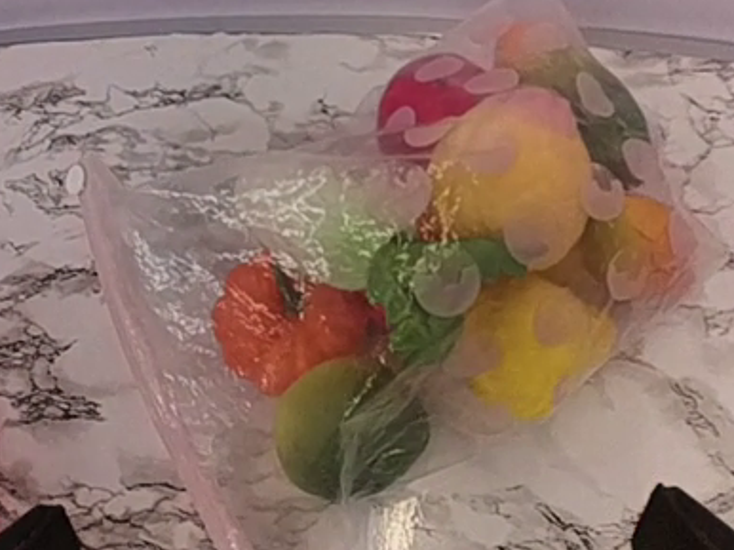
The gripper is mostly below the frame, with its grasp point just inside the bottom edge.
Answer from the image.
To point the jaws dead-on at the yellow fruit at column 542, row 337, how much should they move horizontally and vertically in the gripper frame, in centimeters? right 8.2 centimetres / down 7.8 centimetres
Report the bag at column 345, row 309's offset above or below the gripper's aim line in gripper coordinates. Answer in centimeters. down 9.8 centimetres
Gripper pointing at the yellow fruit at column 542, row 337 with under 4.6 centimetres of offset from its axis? no
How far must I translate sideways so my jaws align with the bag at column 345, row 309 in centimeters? left 0.2 centimetres
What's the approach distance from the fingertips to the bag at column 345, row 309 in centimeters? approximately 20.6 centimetres
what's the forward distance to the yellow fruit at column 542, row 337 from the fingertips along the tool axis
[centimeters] approximately 15.3 centimetres
